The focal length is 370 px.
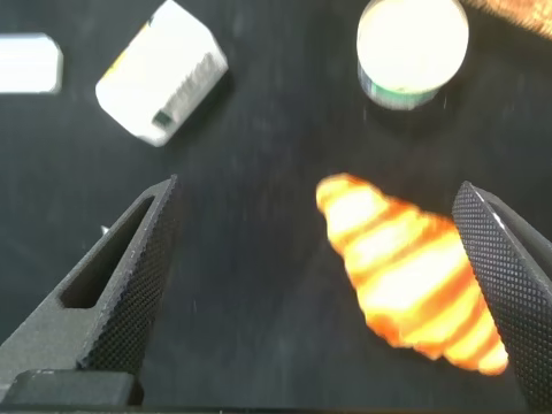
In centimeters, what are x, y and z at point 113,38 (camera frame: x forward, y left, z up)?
(29.3, 12.5, 13.0)

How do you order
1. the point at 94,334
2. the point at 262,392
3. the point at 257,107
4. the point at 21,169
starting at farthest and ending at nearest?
the point at 21,169 > the point at 257,107 > the point at 262,392 > the point at 94,334

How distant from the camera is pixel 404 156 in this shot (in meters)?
0.255

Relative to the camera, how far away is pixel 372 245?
0.716 ft

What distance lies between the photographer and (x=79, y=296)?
83 millimetres

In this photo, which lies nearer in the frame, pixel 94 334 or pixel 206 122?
pixel 94 334

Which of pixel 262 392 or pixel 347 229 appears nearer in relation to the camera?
pixel 347 229

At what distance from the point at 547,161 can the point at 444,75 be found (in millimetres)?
97

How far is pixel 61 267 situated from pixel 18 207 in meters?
0.059

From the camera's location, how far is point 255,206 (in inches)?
10.48

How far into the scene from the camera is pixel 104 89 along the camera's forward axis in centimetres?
24.7

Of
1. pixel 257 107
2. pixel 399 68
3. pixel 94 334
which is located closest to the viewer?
pixel 94 334

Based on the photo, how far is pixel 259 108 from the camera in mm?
272

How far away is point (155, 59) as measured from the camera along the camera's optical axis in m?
0.239

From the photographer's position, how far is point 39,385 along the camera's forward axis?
0.205 ft

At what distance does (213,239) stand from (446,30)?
0.665ft

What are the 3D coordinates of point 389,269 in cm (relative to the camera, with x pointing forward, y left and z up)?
(21.3, -6.6, -3.6)

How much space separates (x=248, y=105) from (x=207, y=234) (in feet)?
0.321

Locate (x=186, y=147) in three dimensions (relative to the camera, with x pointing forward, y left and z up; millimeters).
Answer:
(277, 65, 43)

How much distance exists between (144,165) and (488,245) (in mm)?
241

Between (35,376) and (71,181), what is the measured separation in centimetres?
25.5

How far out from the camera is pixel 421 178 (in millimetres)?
252

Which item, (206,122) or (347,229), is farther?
(206,122)
